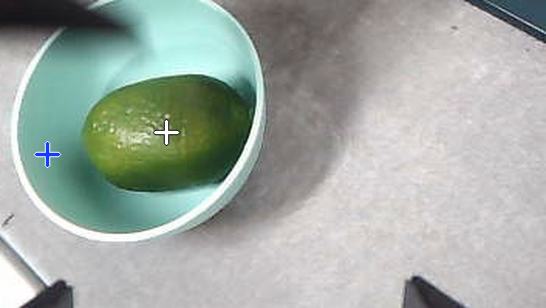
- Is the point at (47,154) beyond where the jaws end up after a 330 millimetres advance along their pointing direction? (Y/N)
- N
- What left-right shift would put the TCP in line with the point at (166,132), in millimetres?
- left: 31 millimetres
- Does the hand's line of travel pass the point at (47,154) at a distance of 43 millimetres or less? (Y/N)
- N
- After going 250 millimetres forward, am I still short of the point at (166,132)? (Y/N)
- N
